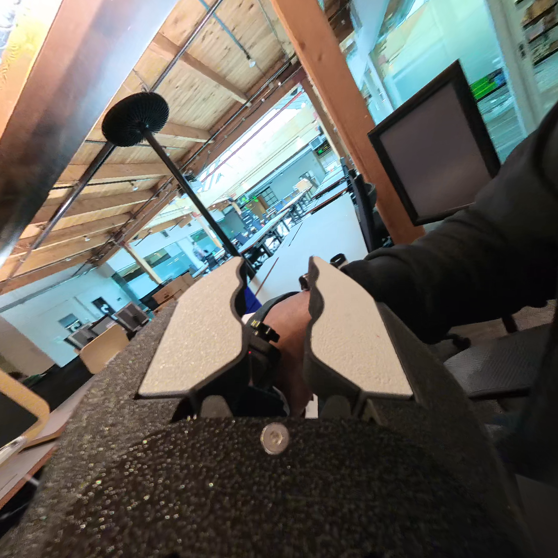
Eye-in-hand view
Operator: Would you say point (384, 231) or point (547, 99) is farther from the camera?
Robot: point (547, 99)
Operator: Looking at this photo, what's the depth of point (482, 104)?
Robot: 8 ft
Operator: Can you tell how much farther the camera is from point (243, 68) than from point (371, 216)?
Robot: 12 ft
